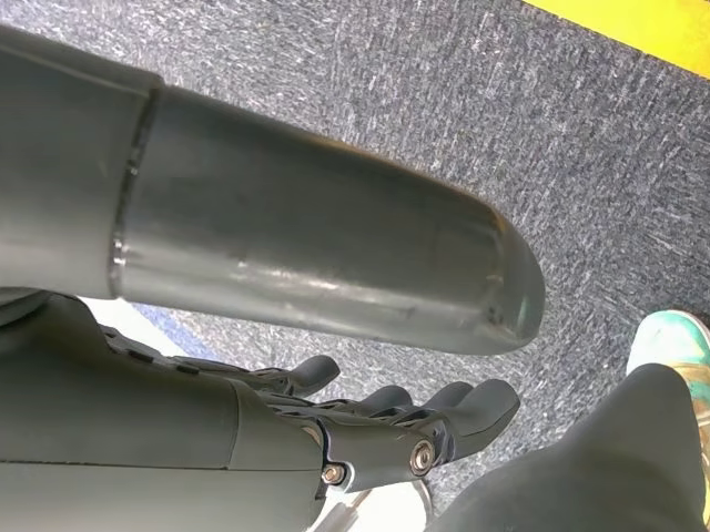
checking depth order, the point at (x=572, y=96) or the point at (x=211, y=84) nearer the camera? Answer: The point at (x=572, y=96).
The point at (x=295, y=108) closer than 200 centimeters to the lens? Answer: Yes.
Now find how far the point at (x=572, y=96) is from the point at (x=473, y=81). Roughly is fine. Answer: Around 13 centimeters.
